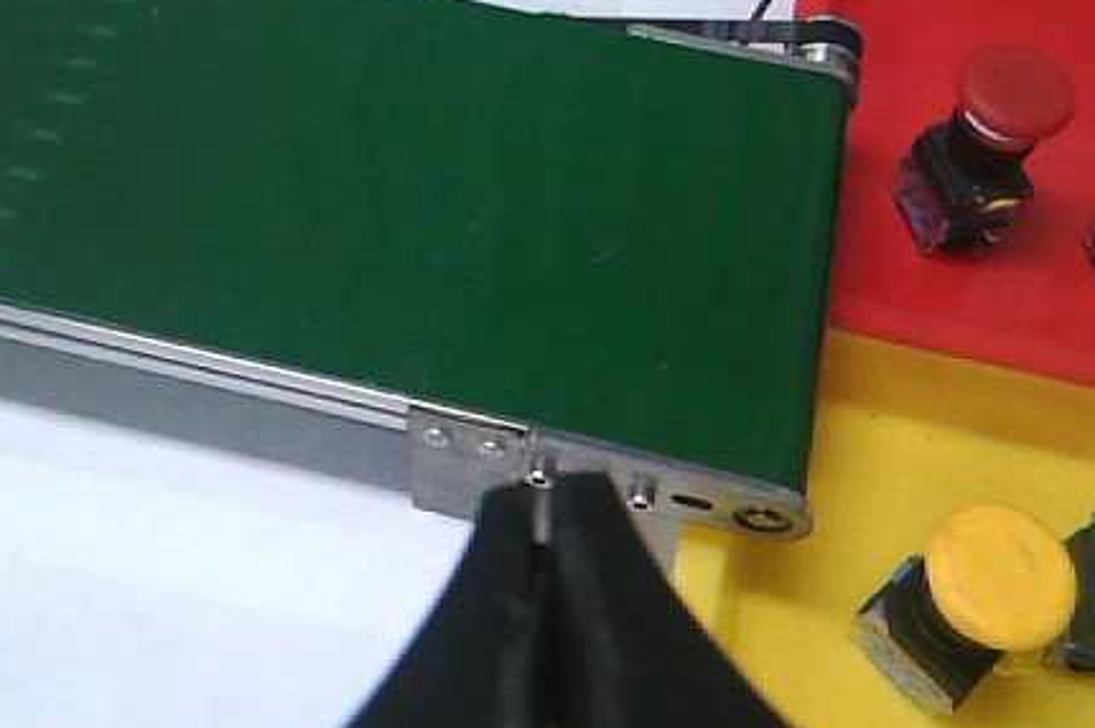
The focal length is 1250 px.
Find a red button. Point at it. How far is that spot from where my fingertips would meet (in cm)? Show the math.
Where the fingertips would meet: at (568, 582), depth ≈ 11.7 cm
Red button: at (1017, 90), depth ≈ 40.9 cm
Forward = object depth - fingertip depth = 40.9 - 11.7 = 29.2 cm
Right of the fingertips ≈ 15.3 cm
Down from the fingertips ≈ -8.0 cm
Total distance = sqrt(forward^2 + right^2 + down^2) = sqrt(29.2^2 + 15.3^2 + (-8.0)^2) = 33.9 cm
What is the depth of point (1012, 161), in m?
0.42
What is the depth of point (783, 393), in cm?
35.3
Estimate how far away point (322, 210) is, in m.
0.38
